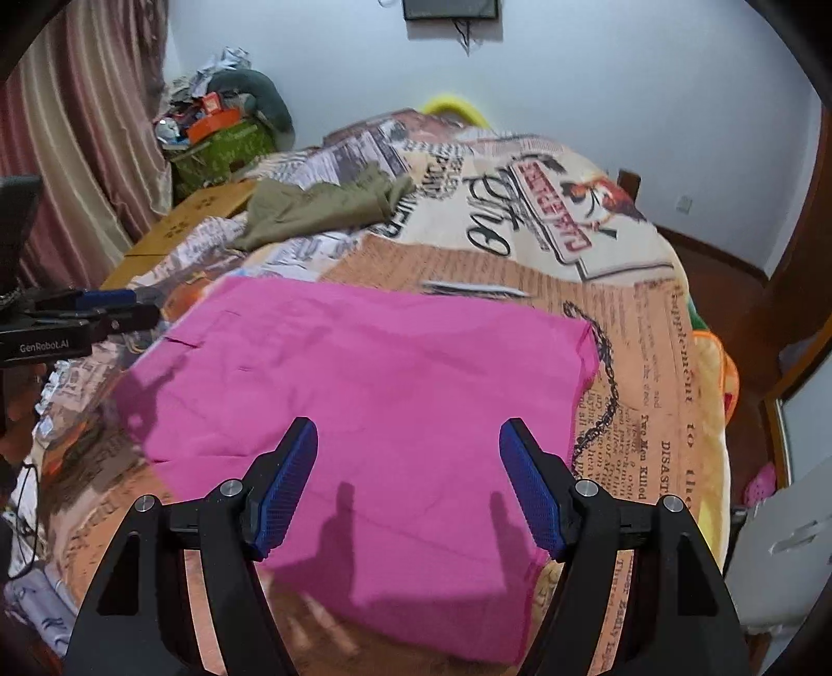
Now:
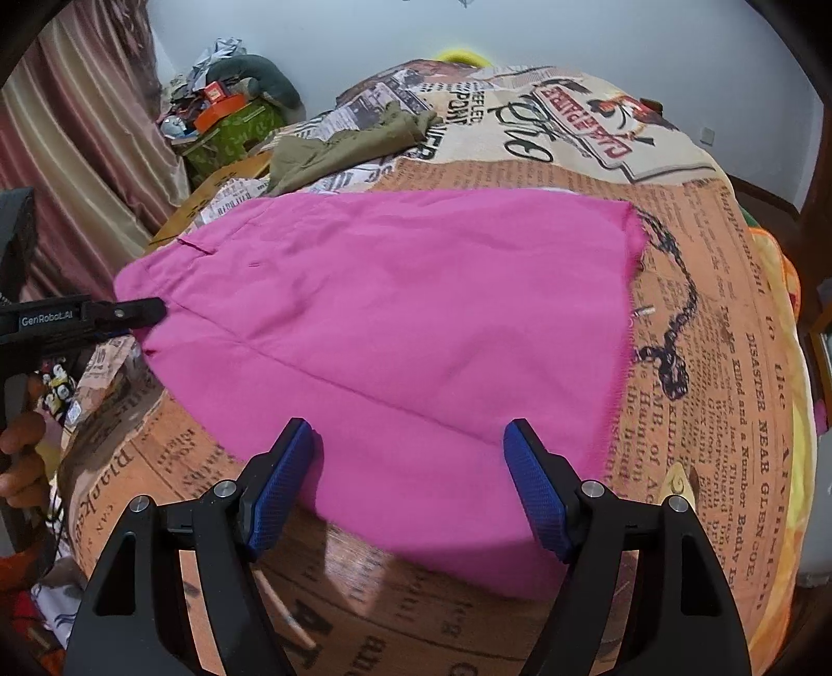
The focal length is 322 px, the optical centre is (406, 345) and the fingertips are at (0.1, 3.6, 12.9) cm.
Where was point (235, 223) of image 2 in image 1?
[217, 312]
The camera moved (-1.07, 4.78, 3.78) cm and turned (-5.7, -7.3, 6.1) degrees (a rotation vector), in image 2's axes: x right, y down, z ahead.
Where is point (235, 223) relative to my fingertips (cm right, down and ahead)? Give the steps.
Same point in image 1: (217, 312)
Lens distortion: too large to triangulate
Depth by eye ≈ 22.6 cm
Right of the camera ≈ -14.2 cm
Down from the camera ≈ -10.1 cm
From the fingertips = (right, down, depth) − fingertips = (-14.2, -10.1, 22.6) − (0.1, 3.6, 12.9) = (-14.3, -13.7, 9.7) cm
Between the fingers? no
